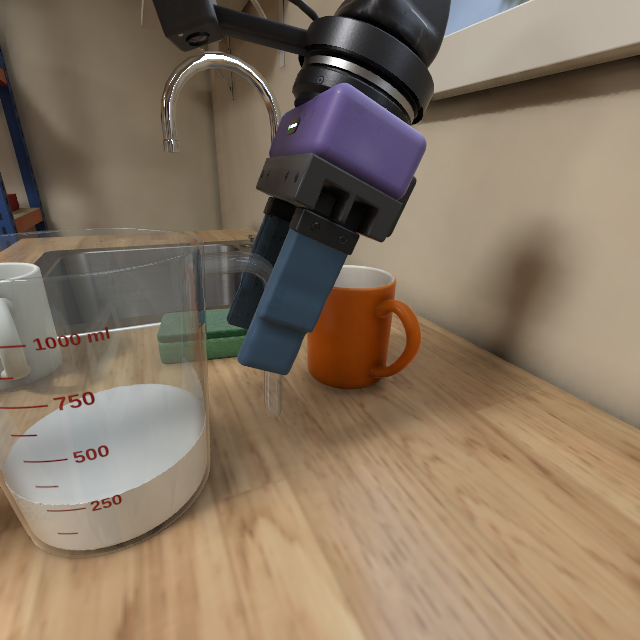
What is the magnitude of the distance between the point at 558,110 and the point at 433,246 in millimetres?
183

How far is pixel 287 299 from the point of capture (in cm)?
17.5

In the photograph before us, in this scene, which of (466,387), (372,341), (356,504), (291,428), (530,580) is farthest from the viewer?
(466,387)

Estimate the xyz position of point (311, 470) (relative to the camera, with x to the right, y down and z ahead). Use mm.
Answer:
(-6, 98, 235)

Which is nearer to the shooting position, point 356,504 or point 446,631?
point 446,631

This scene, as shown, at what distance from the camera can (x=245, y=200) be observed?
1.220 m

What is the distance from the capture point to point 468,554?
185mm

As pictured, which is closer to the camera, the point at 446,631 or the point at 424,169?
the point at 446,631

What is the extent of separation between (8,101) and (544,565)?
5.741ft

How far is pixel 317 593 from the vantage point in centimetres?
16.6

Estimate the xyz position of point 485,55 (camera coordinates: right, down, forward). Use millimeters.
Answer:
(150, -240, 326)

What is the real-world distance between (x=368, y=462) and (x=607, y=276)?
0.240 m

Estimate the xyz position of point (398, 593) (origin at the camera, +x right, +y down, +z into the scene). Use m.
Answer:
(0.036, 0.127, 0.167)

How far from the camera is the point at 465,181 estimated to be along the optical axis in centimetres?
39.6

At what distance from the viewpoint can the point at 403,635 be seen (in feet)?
0.498

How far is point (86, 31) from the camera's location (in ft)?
4.006

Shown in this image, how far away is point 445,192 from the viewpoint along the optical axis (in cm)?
42.4

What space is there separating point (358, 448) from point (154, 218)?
1533mm

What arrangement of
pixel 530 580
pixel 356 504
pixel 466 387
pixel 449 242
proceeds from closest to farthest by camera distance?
pixel 530 580
pixel 356 504
pixel 466 387
pixel 449 242

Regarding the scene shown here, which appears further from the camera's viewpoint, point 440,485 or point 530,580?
point 440,485

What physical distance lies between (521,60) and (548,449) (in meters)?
0.310

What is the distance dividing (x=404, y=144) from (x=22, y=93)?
5.334ft

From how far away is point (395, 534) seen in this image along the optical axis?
0.194m
